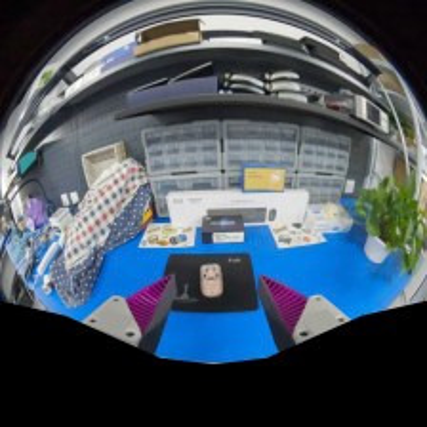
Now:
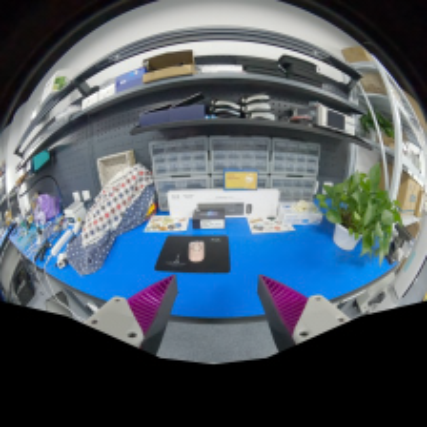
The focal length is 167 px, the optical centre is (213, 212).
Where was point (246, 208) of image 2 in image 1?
[269, 214]
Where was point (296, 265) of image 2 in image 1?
[334, 291]
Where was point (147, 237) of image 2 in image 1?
[144, 254]
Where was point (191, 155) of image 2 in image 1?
[198, 145]
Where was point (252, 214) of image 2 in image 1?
[275, 221]
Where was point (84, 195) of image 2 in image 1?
[73, 197]
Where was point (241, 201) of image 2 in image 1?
[263, 205]
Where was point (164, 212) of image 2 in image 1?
[164, 219]
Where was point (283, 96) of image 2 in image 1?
[307, 79]
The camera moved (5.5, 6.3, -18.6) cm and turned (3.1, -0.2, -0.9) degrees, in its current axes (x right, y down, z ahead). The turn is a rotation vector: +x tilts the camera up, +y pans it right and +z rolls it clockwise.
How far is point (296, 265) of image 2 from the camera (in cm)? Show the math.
Same point in image 1: (334, 291)
Lens distortion: too large to triangulate
Depth by eye ≈ 51.4 cm
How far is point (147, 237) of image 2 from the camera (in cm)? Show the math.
Same point in image 1: (144, 254)
Lens distortion: too large to triangulate
Depth by eye ≈ 71.3 cm
